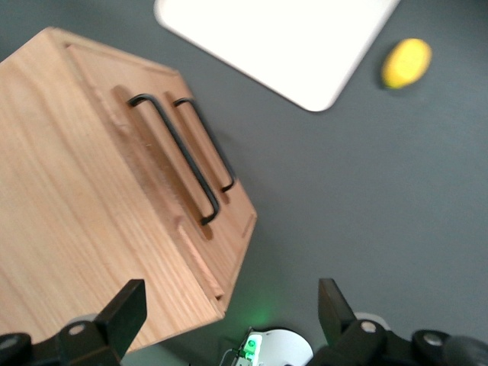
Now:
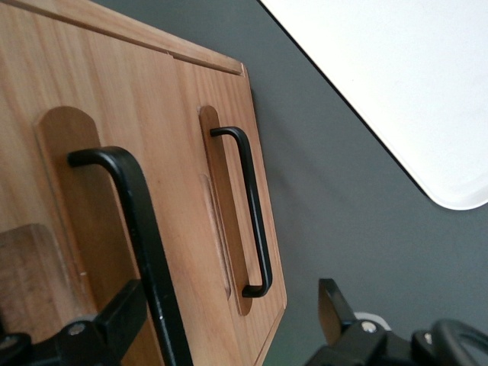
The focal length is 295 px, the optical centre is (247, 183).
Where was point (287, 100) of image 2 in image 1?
[211, 84]
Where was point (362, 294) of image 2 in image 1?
[297, 188]
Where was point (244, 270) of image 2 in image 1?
[217, 180]
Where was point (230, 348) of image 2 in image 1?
[223, 214]
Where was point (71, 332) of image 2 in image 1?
on the gripper
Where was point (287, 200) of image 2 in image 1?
[232, 146]
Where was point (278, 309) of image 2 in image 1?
[250, 215]
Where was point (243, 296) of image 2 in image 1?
[222, 193]
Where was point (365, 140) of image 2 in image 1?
[264, 92]
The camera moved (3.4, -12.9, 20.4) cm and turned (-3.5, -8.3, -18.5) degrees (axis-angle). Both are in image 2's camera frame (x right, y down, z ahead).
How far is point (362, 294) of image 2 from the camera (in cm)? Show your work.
Match in image 1: (297, 188)
Lens distortion: small
With the camera's turn undone = (297, 188) rotated by (3.5, 8.3, 18.5) degrees = (340, 193)
Shift in y = 193 − 294 = -101 px
Pixels from centre = 193 − 183 = 10 px
Depth = (focal length × move down − pixels from centre × move ahead) / shift = (295 × (-12.9) − 10 × 20.4) / (-101) = (-3805.5 − 204) / (-101) = -4009.5 / (-101) = 39.7 cm
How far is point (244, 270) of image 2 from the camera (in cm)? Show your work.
Match in image 1: (217, 180)
Lens distortion: small
With the camera's turn undone = (217, 180) rotated by (3.5, 8.3, 18.5) degrees = (264, 160)
Shift in y = 160 − 270 = -110 px
Pixels from centre = 160 − 183 = -23 px
Depth = (focal length × move down − pixels from centre × move ahead) / shift = (295 × (-12.9) − (-23) × 20.4) / (-110) = (-3805.5 − (-469.2)) / (-110) = -3336.3 / (-110) = 30.3 cm
